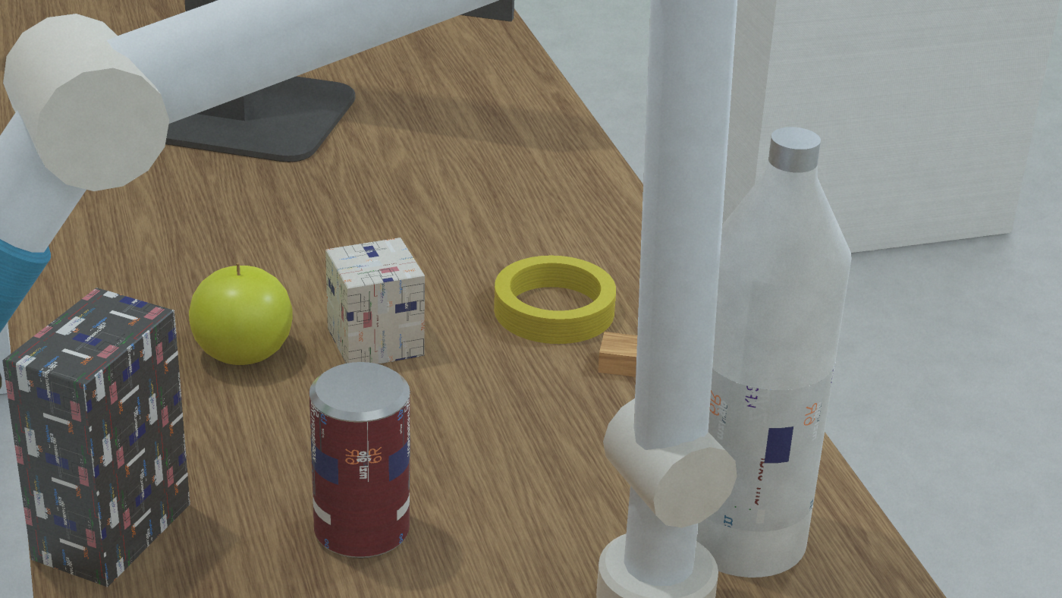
**Are the camera and the bottle located at <774, 358> separated by more than 9 feet? Yes or no?**
no

**What's the depth of the box located at <375, 302> in this frame? (in feet) A rough figure will do.**
4

**Is the camera more than 6 feet away from the spot at <216, 321>? Yes or no?**
no

**Work out how far the spot at <228, 112> is from the camera's viewpoint. (in feet) A rough figure will do.**
6

